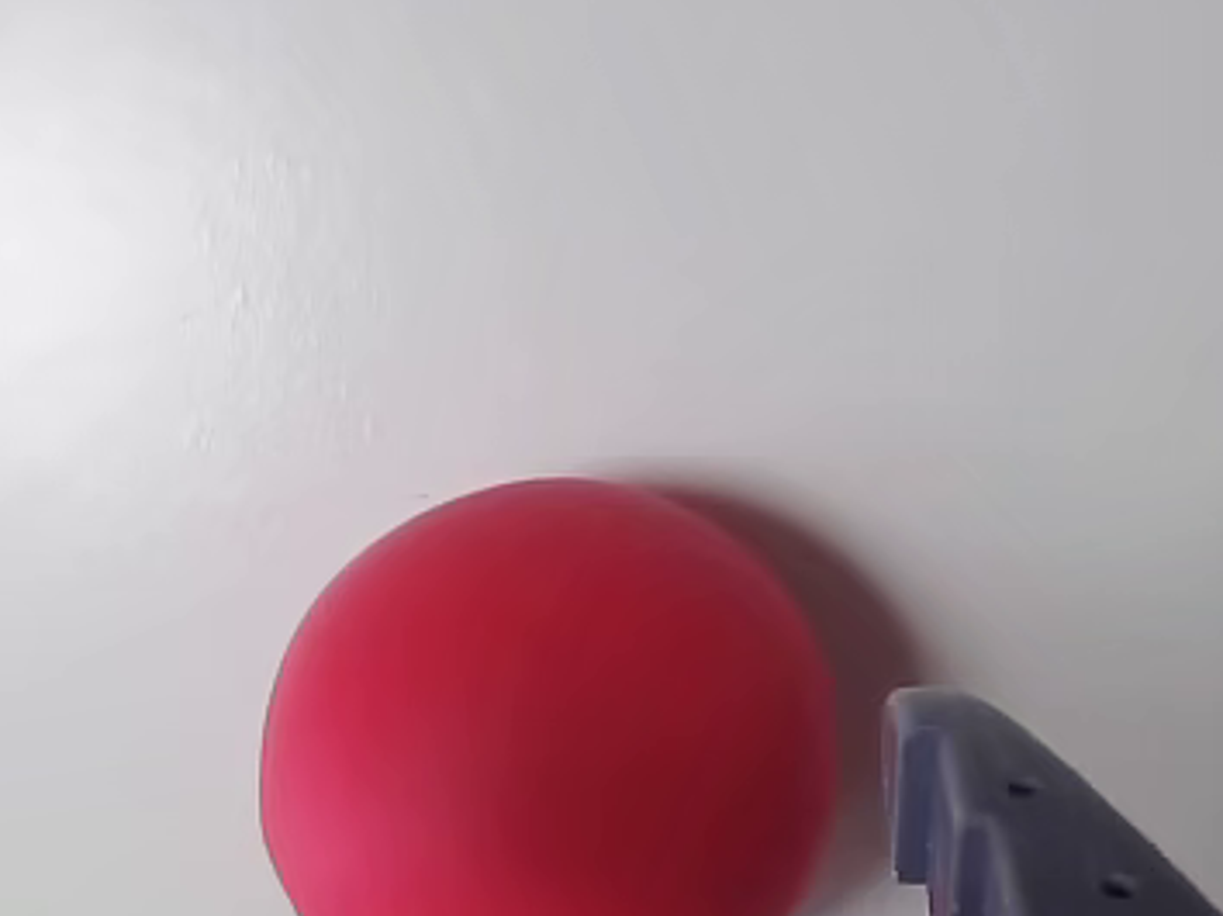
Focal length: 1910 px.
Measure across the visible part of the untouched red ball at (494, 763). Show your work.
True span ≈ 5.9 cm
Endpoints: (264, 763), (830, 763)
Span in pixels = 830 − 264 = 566 px
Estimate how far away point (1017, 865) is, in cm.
11.3
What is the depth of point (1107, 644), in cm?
23.0
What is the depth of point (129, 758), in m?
0.225
